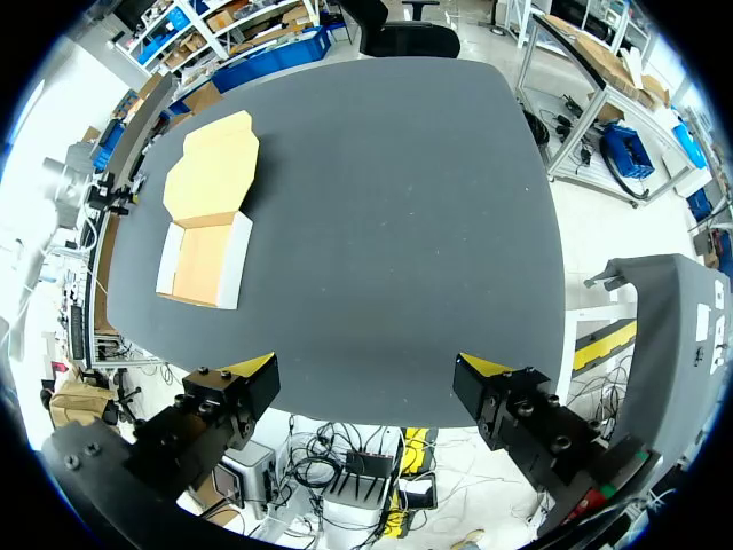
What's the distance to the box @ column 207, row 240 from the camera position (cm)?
Roughly 36.2 cm.
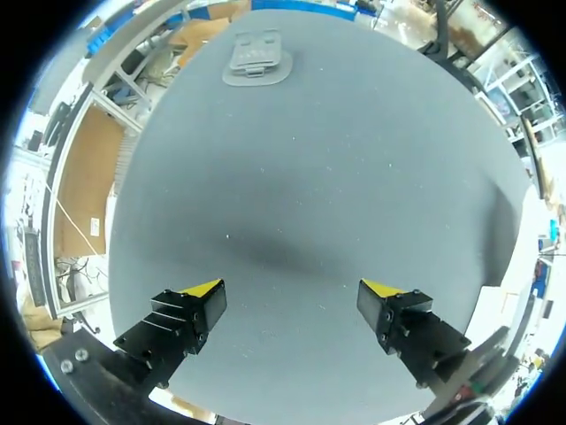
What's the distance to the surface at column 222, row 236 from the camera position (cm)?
Roughly 15.4 cm.
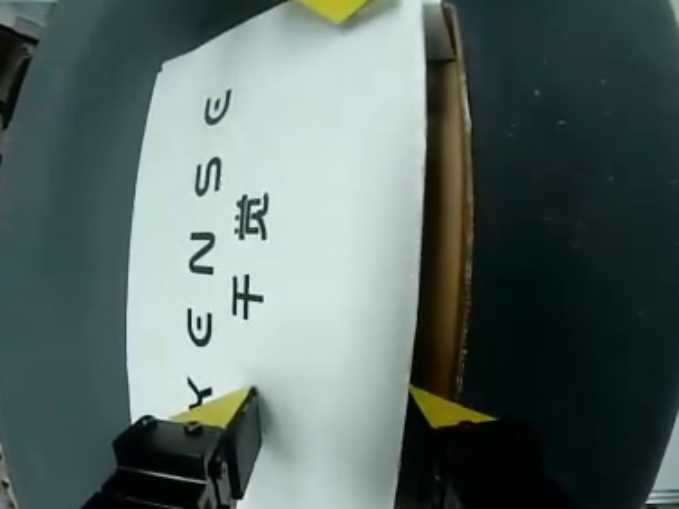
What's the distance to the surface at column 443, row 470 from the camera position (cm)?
Roughly 7.1 cm.
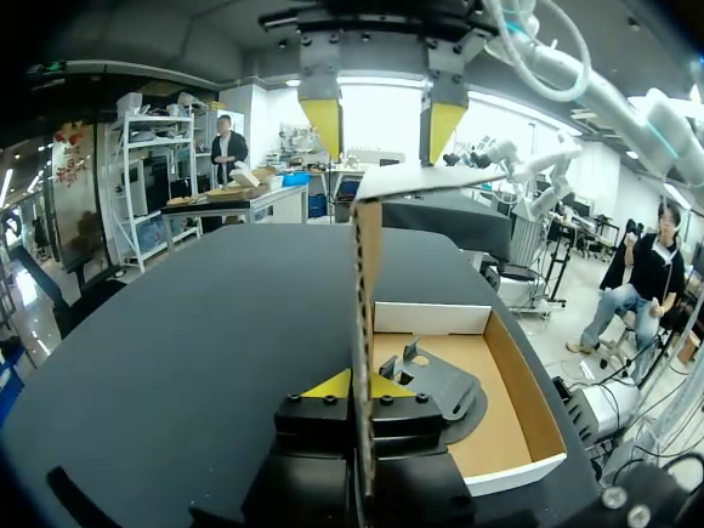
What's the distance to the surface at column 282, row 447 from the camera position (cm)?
Roughly 6.2 cm.
